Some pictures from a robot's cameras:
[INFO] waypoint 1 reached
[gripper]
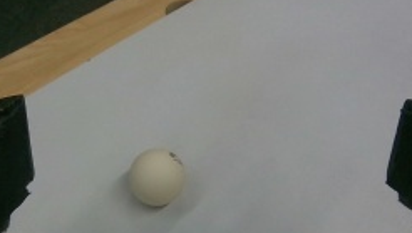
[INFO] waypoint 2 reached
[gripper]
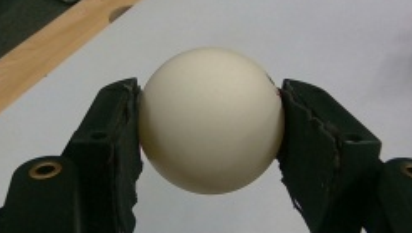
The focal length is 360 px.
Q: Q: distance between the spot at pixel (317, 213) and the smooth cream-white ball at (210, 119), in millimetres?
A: 32
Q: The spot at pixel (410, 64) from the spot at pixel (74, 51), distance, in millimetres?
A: 387
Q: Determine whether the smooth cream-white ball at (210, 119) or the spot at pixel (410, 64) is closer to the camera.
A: smooth cream-white ball at (210, 119)
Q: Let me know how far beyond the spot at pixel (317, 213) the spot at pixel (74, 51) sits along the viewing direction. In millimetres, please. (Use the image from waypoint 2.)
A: 359
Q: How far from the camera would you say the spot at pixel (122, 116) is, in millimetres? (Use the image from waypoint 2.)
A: 87
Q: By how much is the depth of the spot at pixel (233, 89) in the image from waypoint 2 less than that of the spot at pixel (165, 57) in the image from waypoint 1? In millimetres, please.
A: 272
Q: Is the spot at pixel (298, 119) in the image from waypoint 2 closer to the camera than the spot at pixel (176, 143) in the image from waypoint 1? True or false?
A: true
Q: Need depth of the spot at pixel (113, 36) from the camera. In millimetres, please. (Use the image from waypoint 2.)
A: 429
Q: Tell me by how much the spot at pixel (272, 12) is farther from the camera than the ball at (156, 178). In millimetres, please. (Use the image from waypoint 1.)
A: 179
